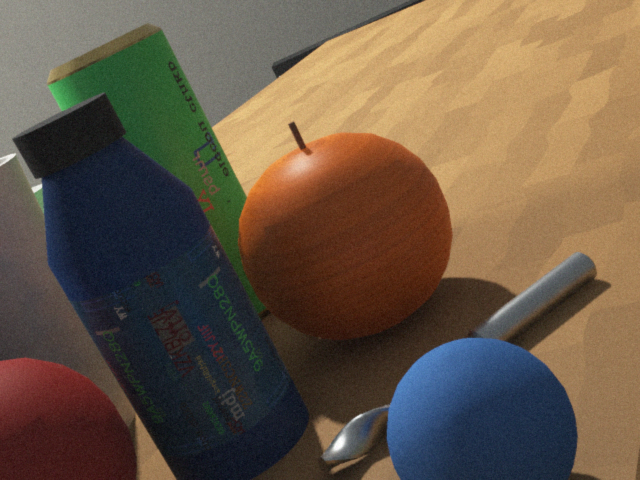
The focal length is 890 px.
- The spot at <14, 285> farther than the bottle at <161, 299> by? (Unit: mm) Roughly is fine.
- 60 mm
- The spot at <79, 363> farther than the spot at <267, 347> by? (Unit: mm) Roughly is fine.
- 53 mm
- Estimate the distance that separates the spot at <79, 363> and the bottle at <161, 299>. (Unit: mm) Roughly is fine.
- 95 mm
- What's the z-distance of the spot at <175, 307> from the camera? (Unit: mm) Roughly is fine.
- 256 mm
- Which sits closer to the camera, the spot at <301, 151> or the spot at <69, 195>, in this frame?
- The spot at <69, 195>
